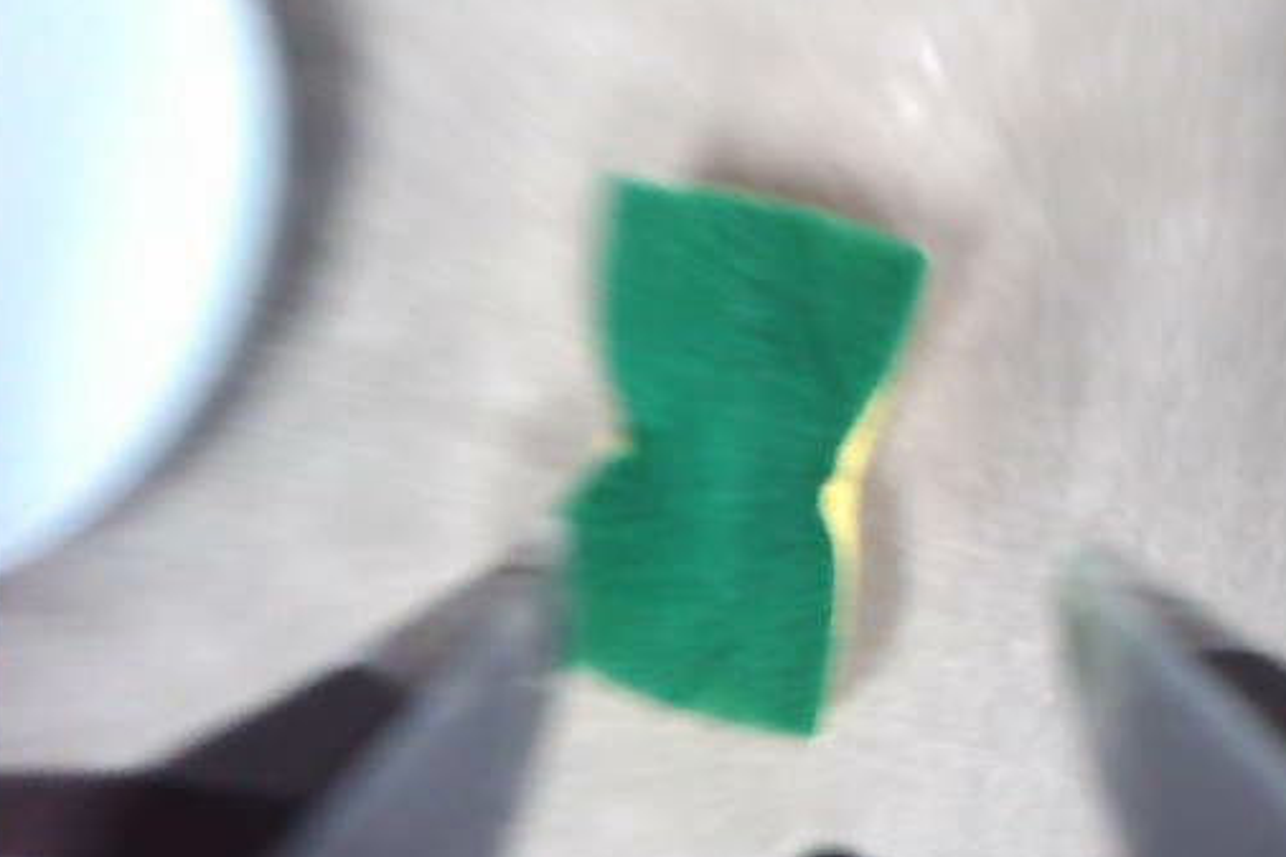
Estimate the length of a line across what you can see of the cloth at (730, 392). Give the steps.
Physical size ~ 9.7 cm
Endpoints: (660, 703), (775, 199)
Apparent size = sqrt((775 - 660)**2 + (703 - 199)**2) = 517 px
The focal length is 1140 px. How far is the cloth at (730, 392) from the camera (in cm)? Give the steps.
Distance from the camera = focal length * physical size / apparent size = 1140 * 9.7 / 517 = 21.4 cm
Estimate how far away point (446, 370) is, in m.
0.27
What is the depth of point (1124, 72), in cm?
25.3
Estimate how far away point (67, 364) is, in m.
0.27
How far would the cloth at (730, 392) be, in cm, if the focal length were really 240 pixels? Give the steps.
Distance from the camera = focal length * physical size / apparent size = 240 * 9.7 / 517 = 4.5 cm
